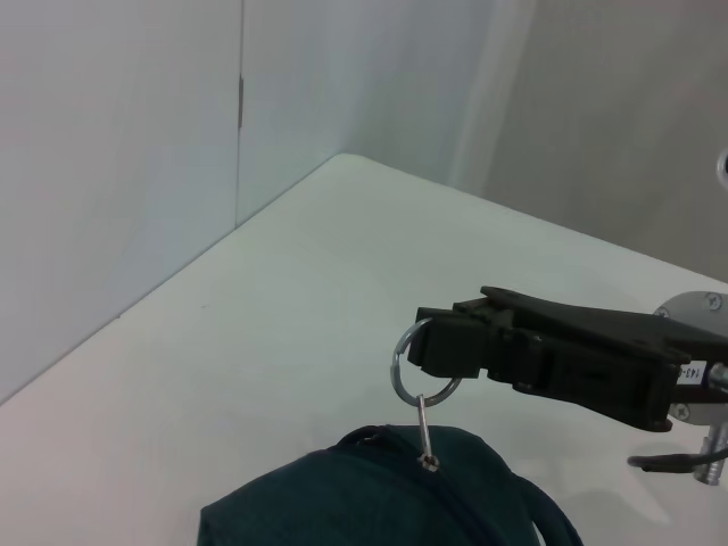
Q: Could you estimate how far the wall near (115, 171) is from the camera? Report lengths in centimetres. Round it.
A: Roughly 46 cm from the viewpoint.
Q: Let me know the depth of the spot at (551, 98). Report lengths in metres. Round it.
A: Somewhere near 1.35 m.
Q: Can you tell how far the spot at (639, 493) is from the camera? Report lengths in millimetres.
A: 479 mm or so.
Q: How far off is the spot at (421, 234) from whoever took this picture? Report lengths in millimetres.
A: About 682 mm.
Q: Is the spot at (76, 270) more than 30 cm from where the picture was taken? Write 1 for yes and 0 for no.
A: 1
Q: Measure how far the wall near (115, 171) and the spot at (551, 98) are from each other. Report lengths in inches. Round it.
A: Around 42 in.
